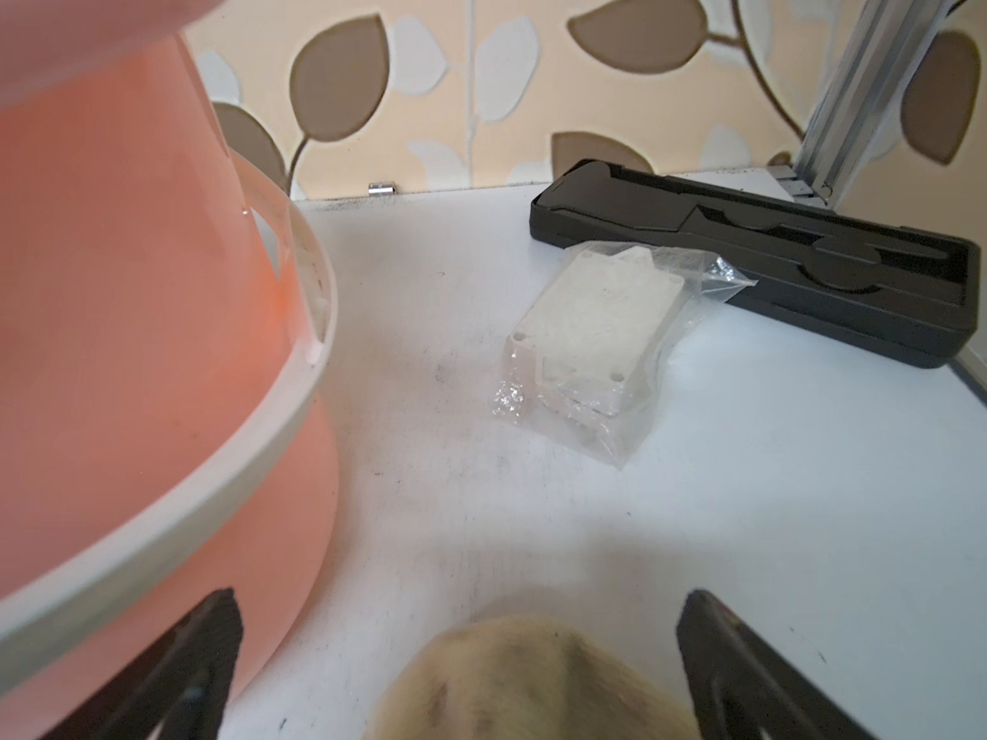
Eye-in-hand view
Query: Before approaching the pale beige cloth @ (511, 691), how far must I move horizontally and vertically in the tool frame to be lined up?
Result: To line the gripper up with the pale beige cloth @ (511, 691) in its own frame, it should move 1.6 cm right and 4.3 cm down.
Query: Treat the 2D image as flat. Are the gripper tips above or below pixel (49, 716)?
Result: The gripper tips appear above pixel (49, 716) in the 2D image.
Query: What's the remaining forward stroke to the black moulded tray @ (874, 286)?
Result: 17.3 cm ahead.
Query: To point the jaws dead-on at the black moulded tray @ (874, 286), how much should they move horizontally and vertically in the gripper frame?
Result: The alignment correction needed for the black moulded tray @ (874, 286) in the gripper frame is 23.0 cm right and 2.5 cm up.
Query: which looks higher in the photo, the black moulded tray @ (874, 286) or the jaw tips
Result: The black moulded tray @ (874, 286) is higher in the photo.
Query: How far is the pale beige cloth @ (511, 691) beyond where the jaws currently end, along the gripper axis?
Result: The pale beige cloth @ (511, 691) is 1.1 cm ahead.
